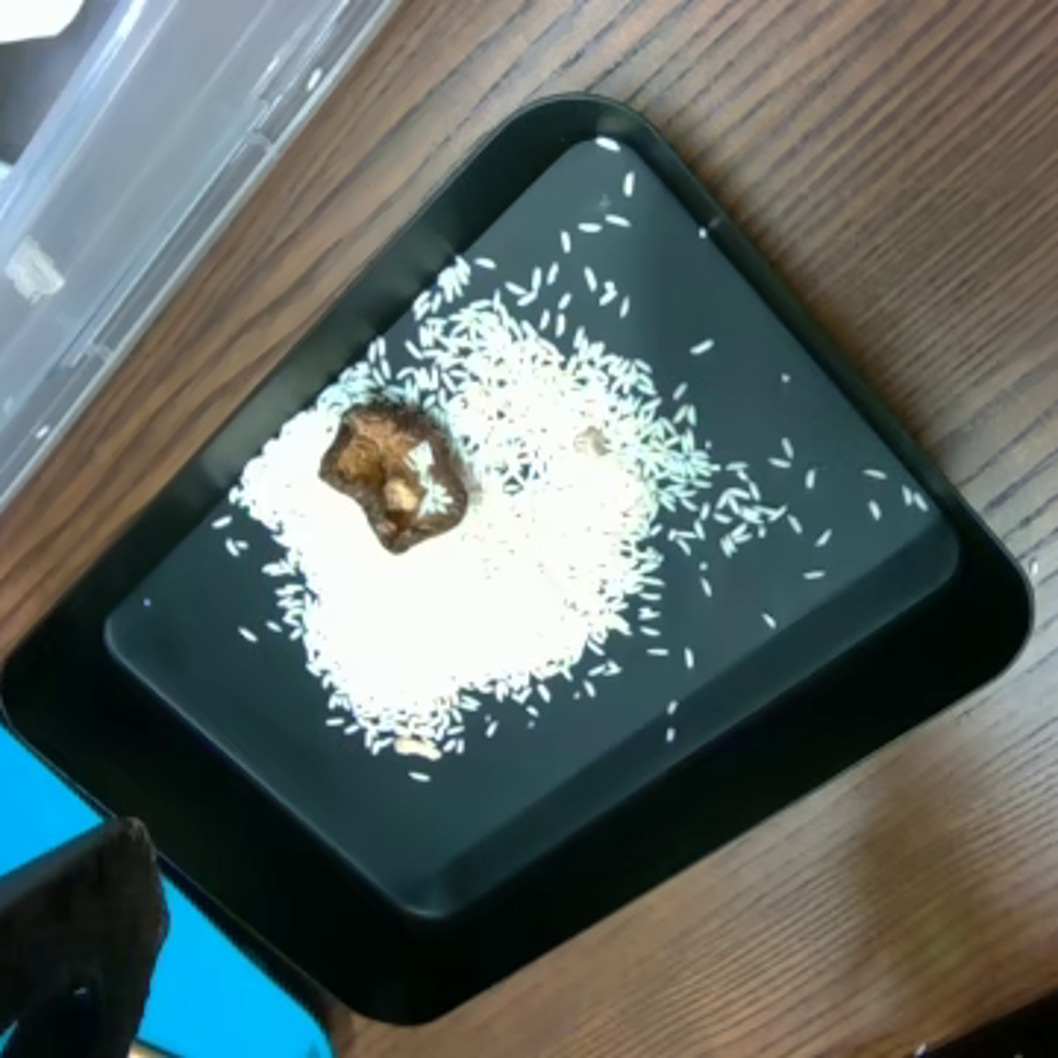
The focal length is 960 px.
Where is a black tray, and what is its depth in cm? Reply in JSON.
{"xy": [395, 883], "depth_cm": 36.0}
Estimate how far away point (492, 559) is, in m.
0.299
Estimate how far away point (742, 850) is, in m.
0.337
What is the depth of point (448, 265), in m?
0.266
